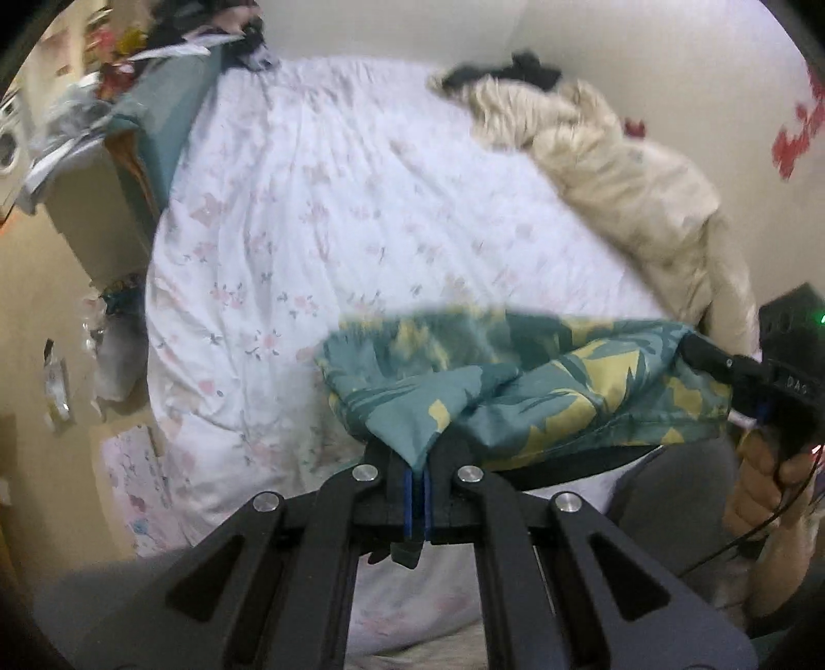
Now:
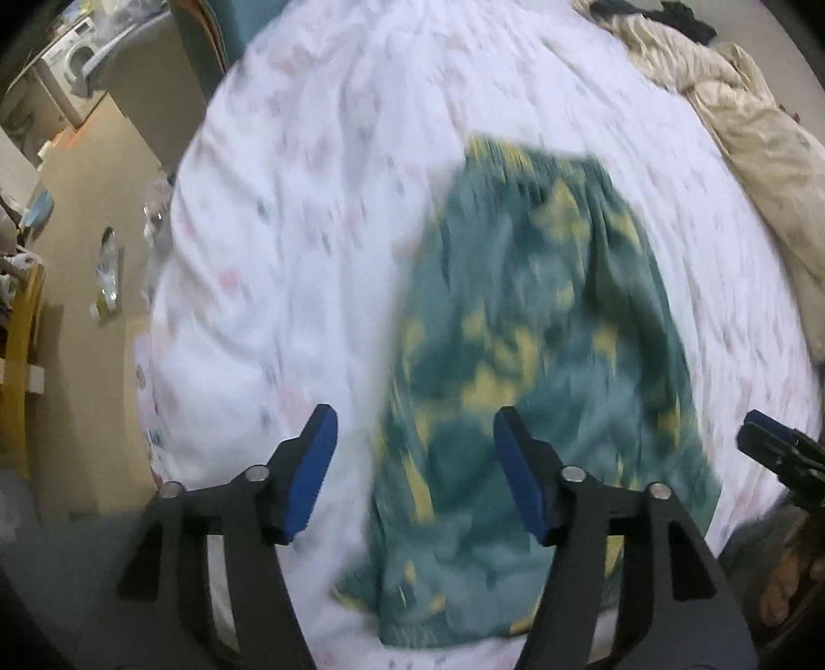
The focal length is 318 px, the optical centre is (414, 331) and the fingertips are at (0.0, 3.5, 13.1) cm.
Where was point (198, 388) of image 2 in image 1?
[206, 450]
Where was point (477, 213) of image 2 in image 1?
[347, 341]
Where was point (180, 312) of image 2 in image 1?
[179, 407]
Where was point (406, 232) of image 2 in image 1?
[302, 342]
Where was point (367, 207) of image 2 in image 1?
[276, 329]
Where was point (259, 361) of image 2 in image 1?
[235, 430]
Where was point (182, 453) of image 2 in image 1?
[203, 491]
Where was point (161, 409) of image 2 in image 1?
[180, 470]
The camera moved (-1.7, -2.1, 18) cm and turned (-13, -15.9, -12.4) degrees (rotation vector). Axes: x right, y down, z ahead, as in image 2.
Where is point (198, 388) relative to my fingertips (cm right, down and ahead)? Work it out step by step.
Match in image 1: (206, 450)
Lens distortion: too large to triangulate
Estimated depth ≈ 18.0 cm
Right of the camera ≈ -14.9 cm
Down from the camera ≈ 3.9 cm
From the fingertips = (right, down, depth) - fingertips = (-14.9, 3.9, 18.0) - (0.0, 3.5, 13.1) = (-14.9, 0.4, 4.9) cm
Would the fingertips close on that exact spot? no
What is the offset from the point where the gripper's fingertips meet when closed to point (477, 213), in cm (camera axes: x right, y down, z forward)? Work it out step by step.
Match in image 1: (347, 341)
Lens distortion: too large to triangulate
Estimated depth ≈ 23.9 cm
Right of the camera ≈ 5.0 cm
Down from the camera ≈ -9.4 cm
From the fingertips = (right, down, depth) - fingertips = (5.0, -9.4, 23.9) - (0.0, 3.5, 13.1) = (5.0, -12.9, 10.8) cm
Would the fingertips close on that exact spot? no
